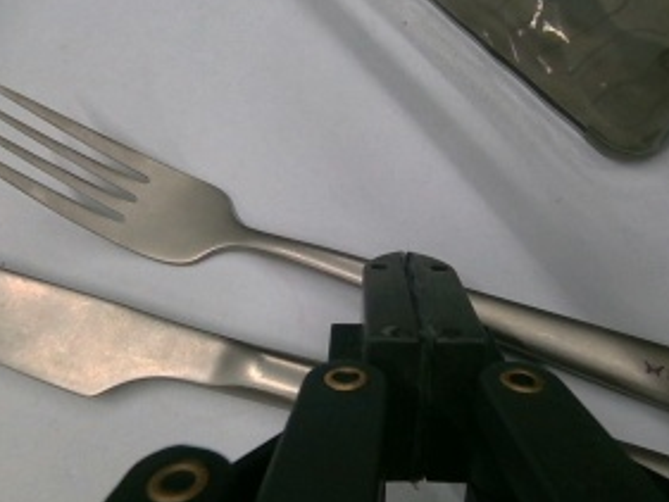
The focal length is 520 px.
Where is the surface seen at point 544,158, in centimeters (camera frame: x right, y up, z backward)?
(5.0, 2.2, -12.3)

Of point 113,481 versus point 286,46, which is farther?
point 286,46

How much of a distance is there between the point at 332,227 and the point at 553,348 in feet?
0.180

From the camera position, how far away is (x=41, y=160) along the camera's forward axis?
14.1cm

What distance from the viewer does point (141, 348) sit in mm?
113

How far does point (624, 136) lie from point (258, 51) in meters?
0.099

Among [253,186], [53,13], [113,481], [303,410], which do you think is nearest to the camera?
[303,410]

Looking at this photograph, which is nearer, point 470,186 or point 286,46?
point 470,186

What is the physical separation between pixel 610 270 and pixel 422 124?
2.22 inches

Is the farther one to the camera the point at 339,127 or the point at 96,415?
the point at 339,127

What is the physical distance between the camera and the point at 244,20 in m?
0.156

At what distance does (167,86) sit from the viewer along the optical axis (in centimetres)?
14.8

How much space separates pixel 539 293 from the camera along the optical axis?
10.9cm

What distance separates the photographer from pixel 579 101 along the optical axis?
4.62 inches

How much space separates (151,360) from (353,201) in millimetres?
58

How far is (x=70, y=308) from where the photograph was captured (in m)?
0.118

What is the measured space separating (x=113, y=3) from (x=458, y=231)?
13.3 cm

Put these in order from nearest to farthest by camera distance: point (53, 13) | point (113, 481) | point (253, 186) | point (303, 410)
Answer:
point (303, 410), point (113, 481), point (253, 186), point (53, 13)

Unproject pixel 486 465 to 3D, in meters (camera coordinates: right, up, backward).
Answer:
(0.020, -0.028, -0.066)

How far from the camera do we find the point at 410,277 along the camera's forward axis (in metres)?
0.090

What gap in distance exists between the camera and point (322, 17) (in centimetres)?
15.2

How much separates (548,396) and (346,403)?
2.5 cm

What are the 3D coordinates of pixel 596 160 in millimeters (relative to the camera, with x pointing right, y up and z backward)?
(62, 22, -121)
